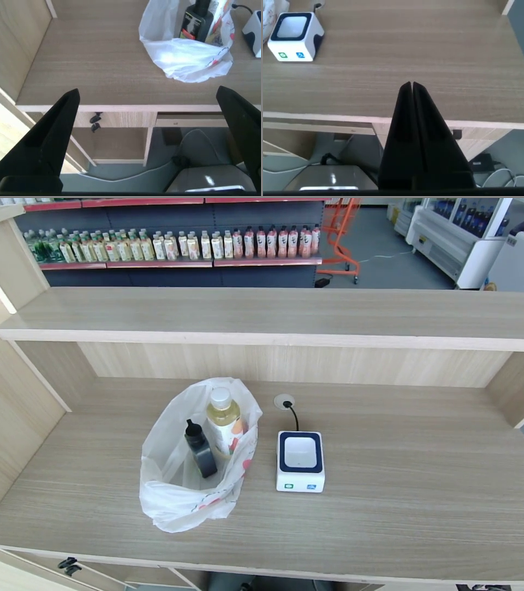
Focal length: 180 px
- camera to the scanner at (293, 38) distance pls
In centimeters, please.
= 42.0
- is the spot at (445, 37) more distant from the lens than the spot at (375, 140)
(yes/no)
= No
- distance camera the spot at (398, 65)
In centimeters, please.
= 43.6
